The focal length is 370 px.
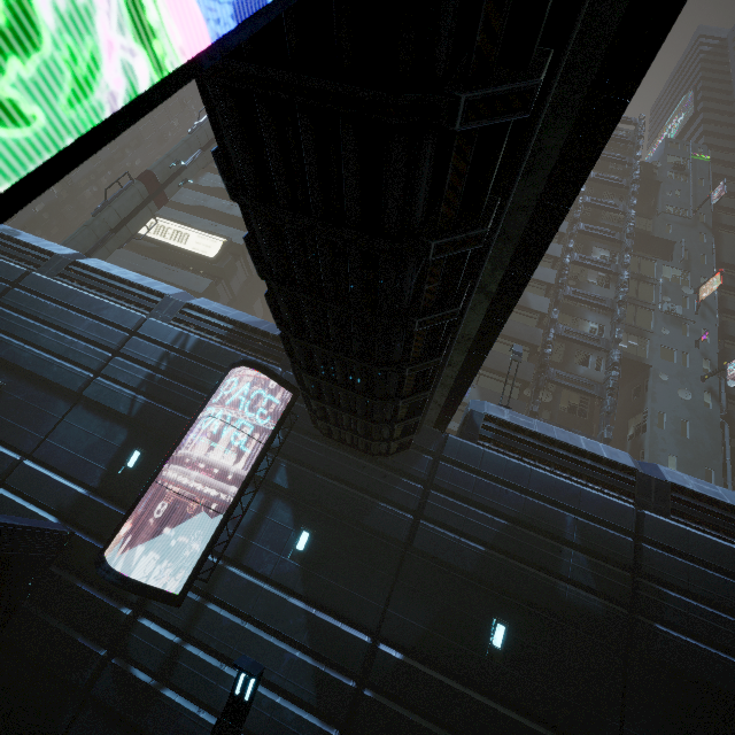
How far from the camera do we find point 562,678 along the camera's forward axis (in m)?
9.12

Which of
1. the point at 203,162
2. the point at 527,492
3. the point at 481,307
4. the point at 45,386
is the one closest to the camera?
the point at 481,307

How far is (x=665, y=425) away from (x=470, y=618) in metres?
24.1

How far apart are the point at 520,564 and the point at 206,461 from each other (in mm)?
9832

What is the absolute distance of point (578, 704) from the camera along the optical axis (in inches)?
350

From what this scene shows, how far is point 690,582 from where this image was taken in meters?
9.95

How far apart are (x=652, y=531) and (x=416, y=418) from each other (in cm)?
815

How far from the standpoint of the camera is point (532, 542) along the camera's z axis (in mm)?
10406

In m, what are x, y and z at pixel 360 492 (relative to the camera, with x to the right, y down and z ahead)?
(-0.23, 3.82, 11.27)

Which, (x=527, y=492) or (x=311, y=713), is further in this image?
(x=527, y=492)

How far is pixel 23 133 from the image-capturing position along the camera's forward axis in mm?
500

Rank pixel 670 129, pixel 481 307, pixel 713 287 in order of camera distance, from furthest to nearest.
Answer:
pixel 670 129 > pixel 713 287 > pixel 481 307

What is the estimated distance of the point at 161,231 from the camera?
32438 mm

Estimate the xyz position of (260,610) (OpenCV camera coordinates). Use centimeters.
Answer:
(-281, 635, 961)

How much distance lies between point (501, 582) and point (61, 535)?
12063 millimetres

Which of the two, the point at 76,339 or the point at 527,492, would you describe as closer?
the point at 527,492

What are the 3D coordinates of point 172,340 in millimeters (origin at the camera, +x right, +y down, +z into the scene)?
(-7238, -1003, 13664)

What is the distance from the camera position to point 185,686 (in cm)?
886

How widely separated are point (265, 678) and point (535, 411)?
2027 cm

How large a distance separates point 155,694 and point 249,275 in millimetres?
32438

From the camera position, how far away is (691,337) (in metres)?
29.0

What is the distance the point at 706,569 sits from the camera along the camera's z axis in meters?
10.2

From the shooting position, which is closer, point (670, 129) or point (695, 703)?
point (695, 703)
